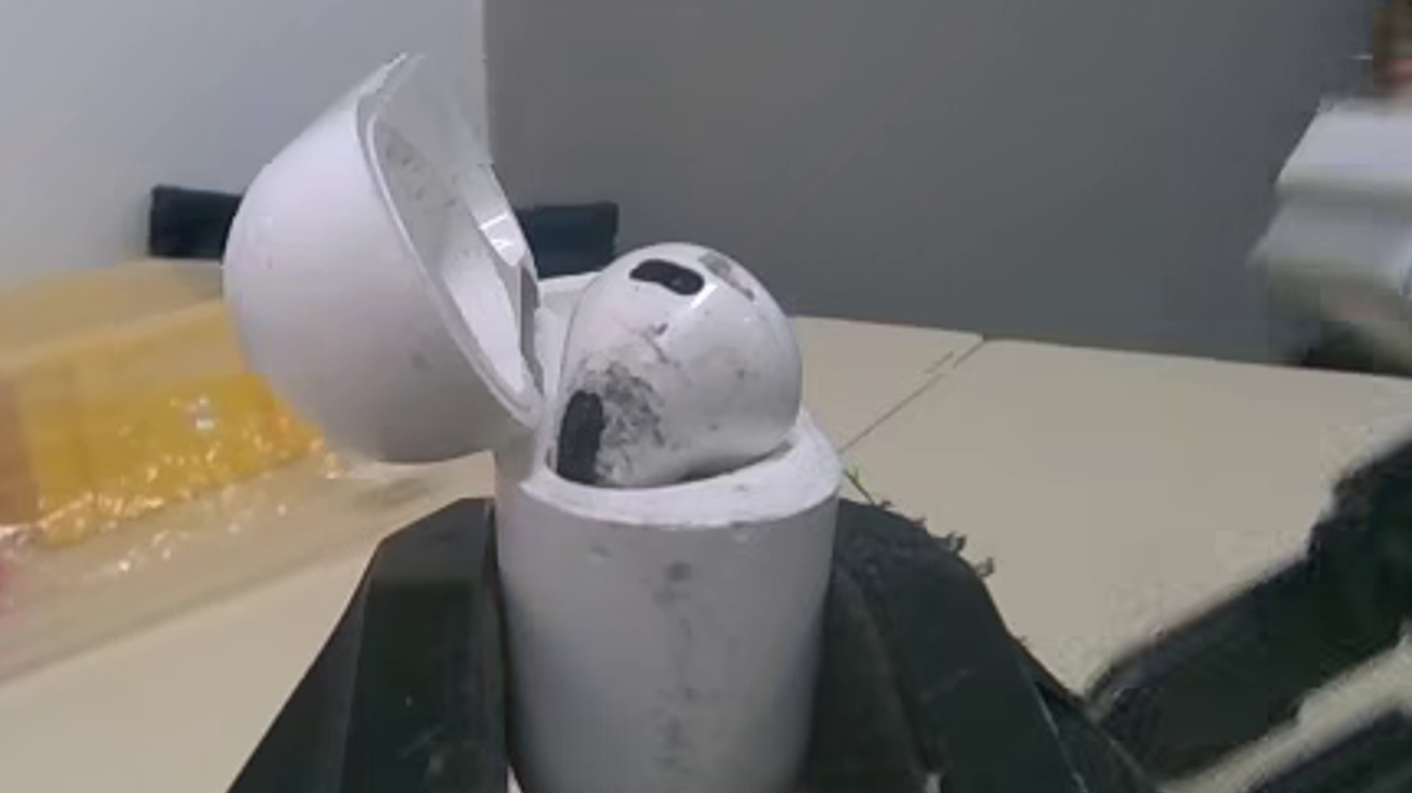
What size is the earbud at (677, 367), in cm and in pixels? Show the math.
True span ≈ 1.4 cm
Opposite edges: (561, 367), (801, 367)
Span in pixels = 801 - 561 = 240 px
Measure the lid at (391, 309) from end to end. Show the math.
True span ≈ 2.0 cm
Opposite edges: (311, 127), (455, 454)
Span in pixels = sqrt((455 - 311)^2 + (454 - 127)^2) = 357 px
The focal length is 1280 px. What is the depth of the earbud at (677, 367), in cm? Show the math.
Depth = focal length * true span / span in pixels = 1280 * 1.4 / 240 = 7.5 cm
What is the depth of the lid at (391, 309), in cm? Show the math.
Depth = focal length * true span / span in pixels = 1280 * 2.0 / 357 = 7.2 cm
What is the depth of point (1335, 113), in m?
0.169
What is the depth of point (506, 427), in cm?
7.2
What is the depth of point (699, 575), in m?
0.070
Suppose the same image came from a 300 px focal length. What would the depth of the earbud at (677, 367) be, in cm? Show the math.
Depth = focal length * true span / span in pixels = 300 * 1.4 / 240 = 1.8 cm
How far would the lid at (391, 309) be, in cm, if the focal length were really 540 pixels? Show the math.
Depth = focal length * true span / span in pixels = 540 * 2.0 / 357 = 3.0 cm
